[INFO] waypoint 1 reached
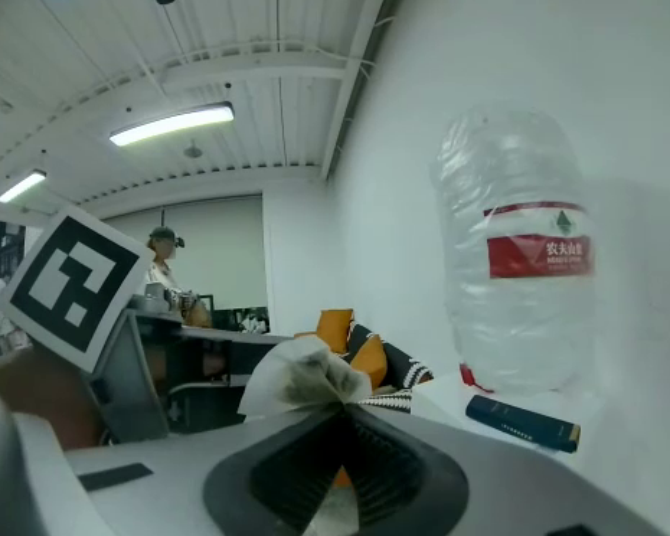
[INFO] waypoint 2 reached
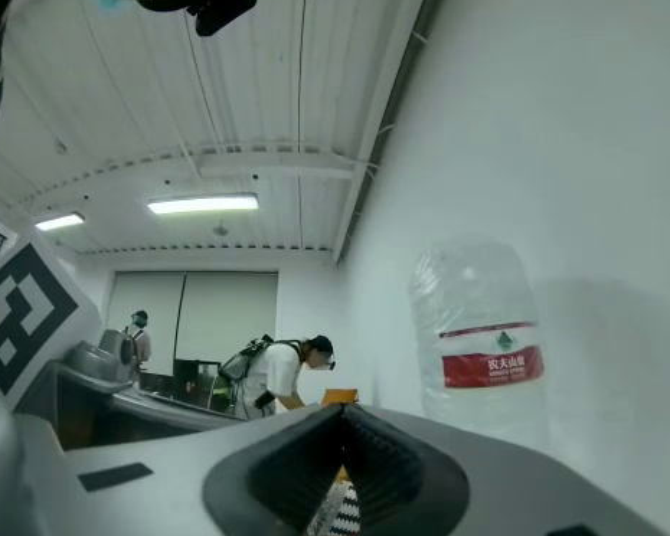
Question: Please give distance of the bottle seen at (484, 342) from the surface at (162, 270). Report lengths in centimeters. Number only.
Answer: 461.3

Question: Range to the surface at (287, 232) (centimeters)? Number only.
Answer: 323.0

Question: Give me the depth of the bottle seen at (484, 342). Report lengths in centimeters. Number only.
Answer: 29.5

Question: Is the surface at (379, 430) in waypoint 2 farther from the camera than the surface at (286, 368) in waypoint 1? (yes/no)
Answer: No

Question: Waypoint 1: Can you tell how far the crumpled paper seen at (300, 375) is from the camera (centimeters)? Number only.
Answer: 10.1

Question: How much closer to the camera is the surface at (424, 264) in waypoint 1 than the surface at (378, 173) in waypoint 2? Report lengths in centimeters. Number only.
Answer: 93.6

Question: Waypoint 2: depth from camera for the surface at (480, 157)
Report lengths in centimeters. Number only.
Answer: 62.8

